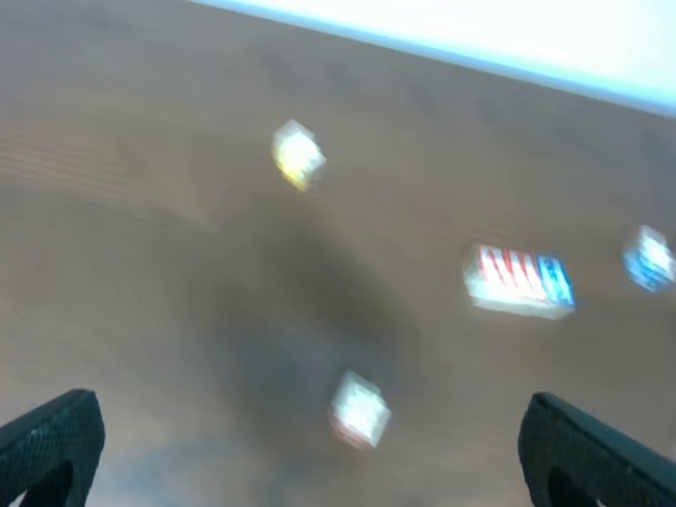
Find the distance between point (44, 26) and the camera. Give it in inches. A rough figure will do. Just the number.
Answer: 20
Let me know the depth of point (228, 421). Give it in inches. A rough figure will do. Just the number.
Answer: 13
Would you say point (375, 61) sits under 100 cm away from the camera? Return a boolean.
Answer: true
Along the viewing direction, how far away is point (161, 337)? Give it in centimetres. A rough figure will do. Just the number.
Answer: 36
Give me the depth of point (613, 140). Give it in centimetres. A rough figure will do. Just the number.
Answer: 63
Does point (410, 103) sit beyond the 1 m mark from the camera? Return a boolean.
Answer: false
